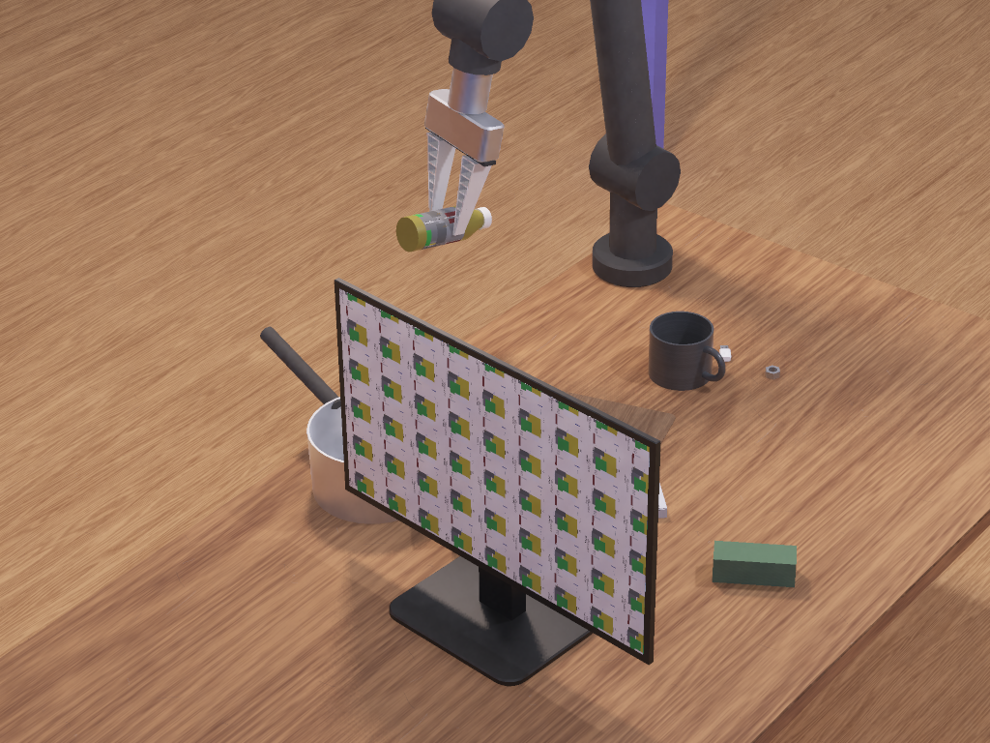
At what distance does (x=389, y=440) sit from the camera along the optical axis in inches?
116.84

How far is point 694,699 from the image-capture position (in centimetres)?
285.2

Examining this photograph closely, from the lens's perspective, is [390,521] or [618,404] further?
[618,404]

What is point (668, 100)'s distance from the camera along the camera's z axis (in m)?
5.514

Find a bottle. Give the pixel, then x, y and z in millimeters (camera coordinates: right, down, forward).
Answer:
[437, 228], at (-79, -195, 3322)

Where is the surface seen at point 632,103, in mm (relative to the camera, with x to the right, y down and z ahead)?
(197, -383, 3466)

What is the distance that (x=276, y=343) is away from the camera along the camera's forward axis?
129.38 inches

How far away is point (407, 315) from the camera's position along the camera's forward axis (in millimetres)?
2840

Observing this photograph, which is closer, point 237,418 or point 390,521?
point 390,521

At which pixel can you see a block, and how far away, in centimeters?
(754,563), 301.2 centimeters

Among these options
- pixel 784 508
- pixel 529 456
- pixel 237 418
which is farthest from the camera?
pixel 237 418

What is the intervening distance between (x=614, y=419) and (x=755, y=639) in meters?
0.435

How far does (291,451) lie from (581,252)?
883 millimetres

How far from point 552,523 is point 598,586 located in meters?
0.090

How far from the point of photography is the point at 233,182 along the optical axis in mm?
5213

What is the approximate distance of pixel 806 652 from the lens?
292.2 centimetres

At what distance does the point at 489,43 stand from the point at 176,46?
8.944 feet

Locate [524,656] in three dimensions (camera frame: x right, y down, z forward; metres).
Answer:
(0.035, 0.341, 2.905)

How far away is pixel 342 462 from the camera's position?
3.095 meters
